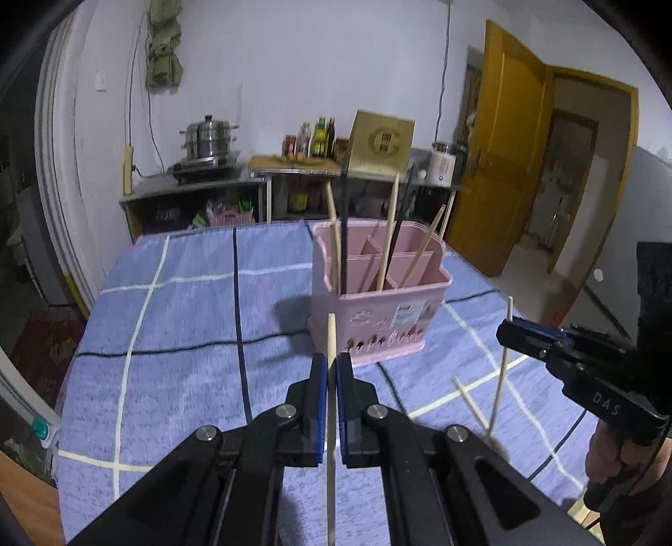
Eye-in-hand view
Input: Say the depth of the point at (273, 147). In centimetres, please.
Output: approximately 134.2 cm
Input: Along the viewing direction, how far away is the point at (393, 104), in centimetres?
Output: approximately 128.9 cm
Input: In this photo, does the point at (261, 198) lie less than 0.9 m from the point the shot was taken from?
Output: no
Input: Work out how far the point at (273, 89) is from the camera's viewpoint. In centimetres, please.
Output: approximately 111.4 cm
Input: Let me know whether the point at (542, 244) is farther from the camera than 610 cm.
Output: no
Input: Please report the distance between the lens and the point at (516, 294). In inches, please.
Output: approximately 71.4 in
